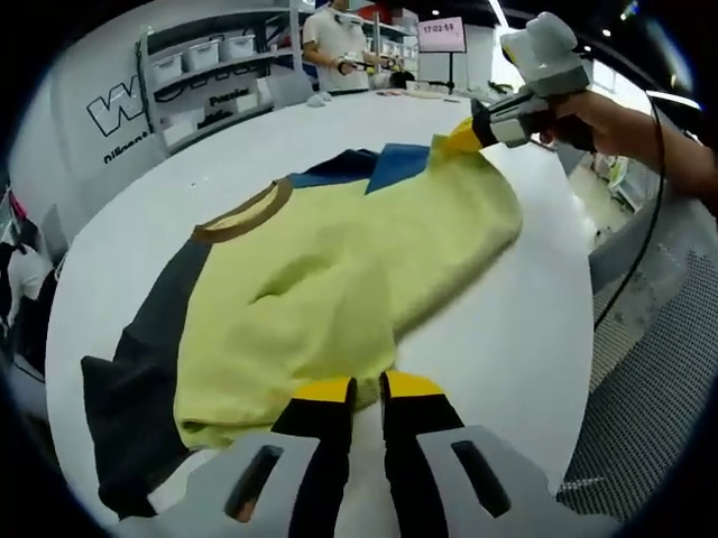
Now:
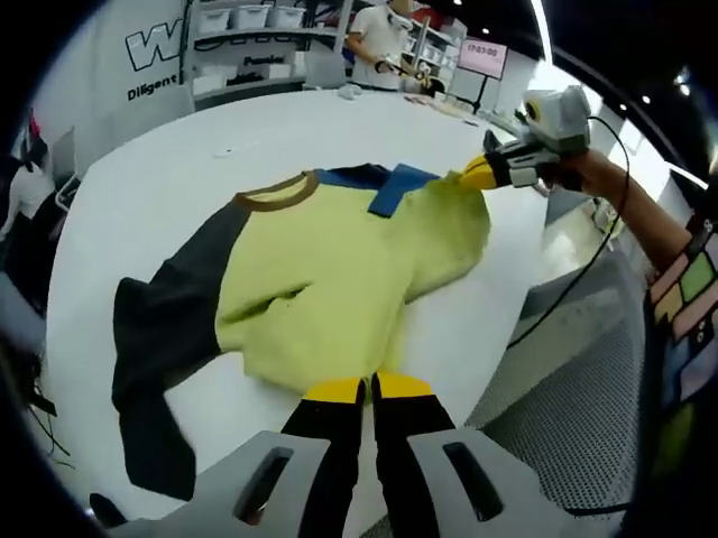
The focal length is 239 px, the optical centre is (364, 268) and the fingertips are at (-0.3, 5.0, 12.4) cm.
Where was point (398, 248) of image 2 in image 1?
[408, 238]
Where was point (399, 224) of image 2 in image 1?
[404, 210]
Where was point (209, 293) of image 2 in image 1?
[169, 363]
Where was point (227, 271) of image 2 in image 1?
[185, 329]
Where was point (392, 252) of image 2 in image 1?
[400, 245]
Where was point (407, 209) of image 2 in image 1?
[409, 189]
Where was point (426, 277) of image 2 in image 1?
[455, 261]
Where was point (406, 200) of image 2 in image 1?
[405, 180]
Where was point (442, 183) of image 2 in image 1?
[439, 152]
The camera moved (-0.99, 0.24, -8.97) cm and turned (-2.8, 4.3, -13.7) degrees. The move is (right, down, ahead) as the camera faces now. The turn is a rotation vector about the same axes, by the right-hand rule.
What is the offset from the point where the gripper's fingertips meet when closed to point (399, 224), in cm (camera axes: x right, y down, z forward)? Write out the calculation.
In image 1: (404, 210)
Lens distortion: small
Without the rotation = (404, 210) rotated by (2.8, -4.3, 13.7) degrees = (400, 207)
Parallax in y = 207 - 224 = -17 px
Pixels from centre = 207 - 268 = -61 px
Depth = (focal length × move down - pixels from centre × move ahead) / parallax = (239 × 0.24 - (-61) × (-8.97)) / (-17) = (57.36 - 547.17) / (-17) = -489.81 / (-17) = 28.8 cm
Right of the camera ≈ 4.4 cm
Down from the camera ≈ -5.4 cm
From the fingertips = (right, down, depth) - fingertips = (4.4, -5.4, 28.8) - (-0.3, 5.0, 12.4) = (4.7, -10.4, 16.4) cm
Is that point where the fingertips would close? no
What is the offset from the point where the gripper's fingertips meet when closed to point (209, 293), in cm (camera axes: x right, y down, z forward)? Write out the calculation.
In image 1: (169, 363)
Lens distortion: too large to triangulate
Depth ≈ 19.8 cm
Right of the camera ≈ -15.1 cm
Down from the camera ≈ 2.4 cm
From the fingertips = (right, down, depth) - fingertips = (-15.1, 2.4, 19.8) - (-0.3, 5.0, 12.4) = (-14.8, -2.6, 7.4) cm
Is that point where the fingertips would close? no
